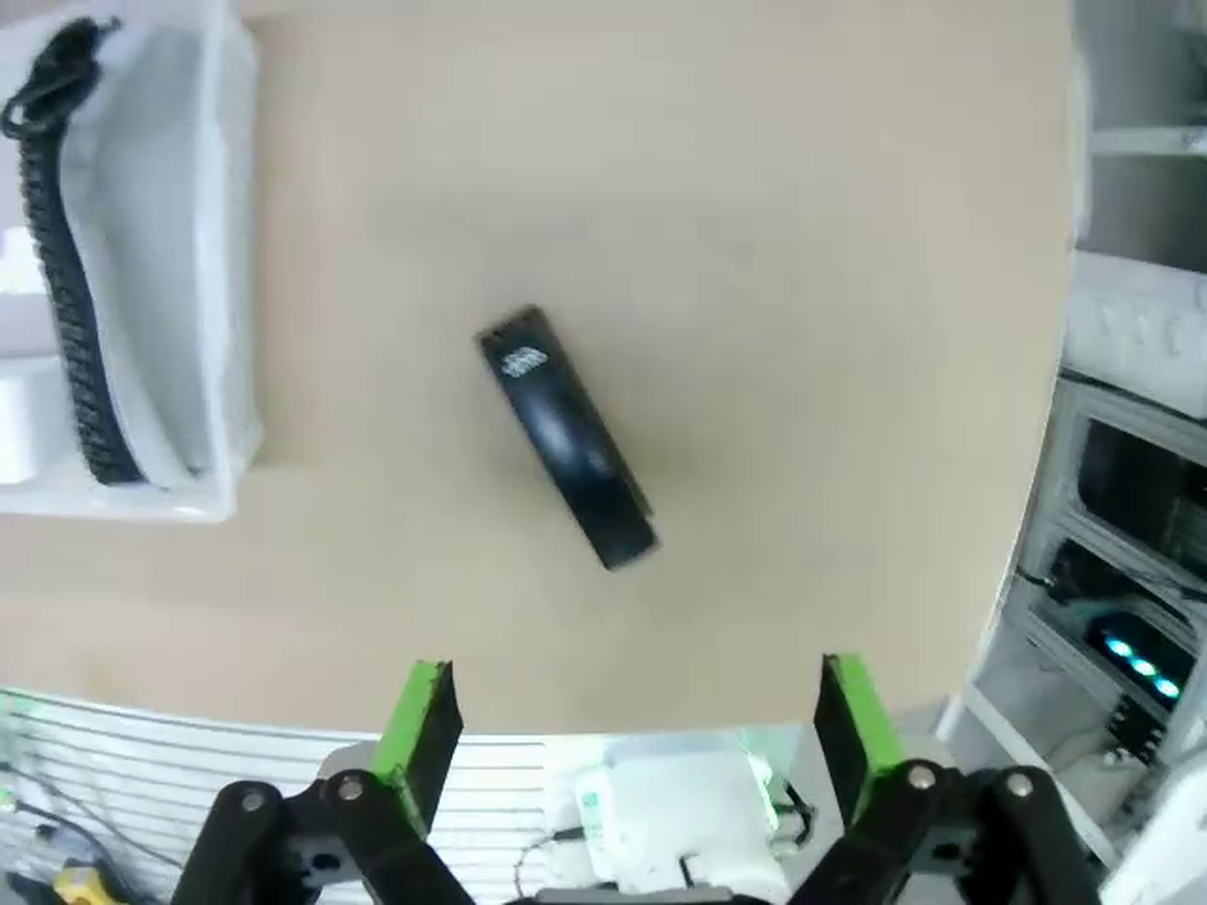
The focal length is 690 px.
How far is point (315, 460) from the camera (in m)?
0.317
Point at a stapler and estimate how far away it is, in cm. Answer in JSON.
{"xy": [566, 438], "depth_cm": 27.4}
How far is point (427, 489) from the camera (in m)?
0.324
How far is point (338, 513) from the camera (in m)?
0.326
